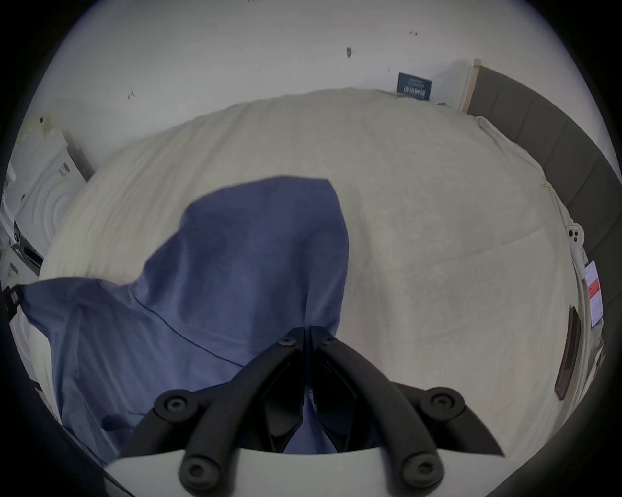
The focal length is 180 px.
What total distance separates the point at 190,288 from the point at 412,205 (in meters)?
0.223

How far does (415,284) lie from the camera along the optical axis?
0.413 ft

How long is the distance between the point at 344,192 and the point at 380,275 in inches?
3.60

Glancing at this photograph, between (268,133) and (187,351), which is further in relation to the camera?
(268,133)

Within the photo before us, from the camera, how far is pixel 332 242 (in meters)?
0.146

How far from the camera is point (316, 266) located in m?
0.136

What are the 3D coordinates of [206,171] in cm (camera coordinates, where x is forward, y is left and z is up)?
(22.0, 14.9, 11.0)

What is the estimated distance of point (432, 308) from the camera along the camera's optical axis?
0.115 m

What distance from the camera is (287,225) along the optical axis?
0.517 feet

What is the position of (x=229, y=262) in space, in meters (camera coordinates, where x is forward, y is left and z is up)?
(0.146, 0.069, -0.012)

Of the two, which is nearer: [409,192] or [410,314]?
[410,314]

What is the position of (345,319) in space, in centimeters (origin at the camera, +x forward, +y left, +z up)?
(11.7, -2.3, -4.8)

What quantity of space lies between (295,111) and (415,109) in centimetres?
34.4

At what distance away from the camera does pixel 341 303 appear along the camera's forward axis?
12.3cm

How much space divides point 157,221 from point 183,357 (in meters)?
0.164

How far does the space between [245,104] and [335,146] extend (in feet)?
1.606

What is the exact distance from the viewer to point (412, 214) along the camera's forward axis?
0.161m

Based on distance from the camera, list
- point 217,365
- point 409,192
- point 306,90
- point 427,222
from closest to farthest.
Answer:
point 217,365, point 427,222, point 409,192, point 306,90

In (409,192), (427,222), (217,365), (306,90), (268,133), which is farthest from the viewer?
(306,90)

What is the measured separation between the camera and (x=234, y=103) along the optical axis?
0.553 meters

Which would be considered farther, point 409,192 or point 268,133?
point 268,133

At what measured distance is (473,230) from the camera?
5.82 inches

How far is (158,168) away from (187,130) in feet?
0.774
